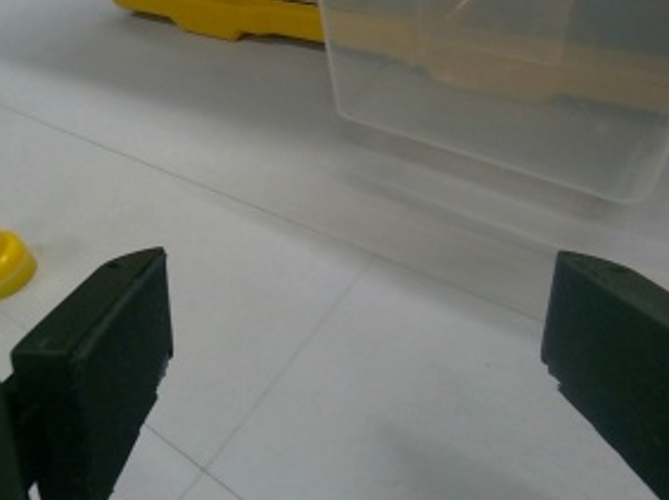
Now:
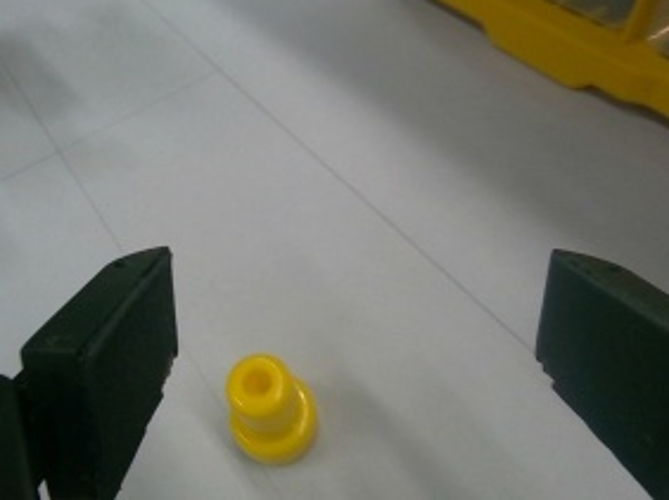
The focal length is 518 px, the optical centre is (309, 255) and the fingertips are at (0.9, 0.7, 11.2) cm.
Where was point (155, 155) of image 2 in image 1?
out of view
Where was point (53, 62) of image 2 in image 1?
out of view
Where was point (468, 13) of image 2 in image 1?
[160, 13]
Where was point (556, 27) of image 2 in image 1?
[207, 0]
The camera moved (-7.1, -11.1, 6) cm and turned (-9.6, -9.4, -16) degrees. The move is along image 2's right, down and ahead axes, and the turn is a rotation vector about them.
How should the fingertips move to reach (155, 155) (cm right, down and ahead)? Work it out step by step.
Match in image 1: out of view, so can't triangulate
Depth by eye ~ 24.3 cm
Right of the camera = (x - centre x) * depth / focal length = (155 - 309) * 24.3 / 518 = -7.2 cm
Down from the camera = (y - centre y) * depth / focal length = (155 - 255) * 24.3 / 518 = -4.7 cm
Offset = (right, down, depth) - fingertips = (-7.2, -4.7, 24.3) - (0.9, 0.7, 11.2) = (-8.1, -5.4, 13.1) cm
Would closing now pinch that exact spot? no
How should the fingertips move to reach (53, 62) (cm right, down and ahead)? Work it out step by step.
Match in image 1: out of view, so can't triangulate
Depth by eye ~ 29.4 cm
Right of the camera ~ -14.7 cm
Down from the camera ~ -11.1 cm
Offset = (right, down, depth) - fingertips = (-14.7, -11.1, 29.4) - (0.9, 0.7, 11.2) = (-15.6, -11.8, 18.2) cm
Would closing now pinch that exact spot? no
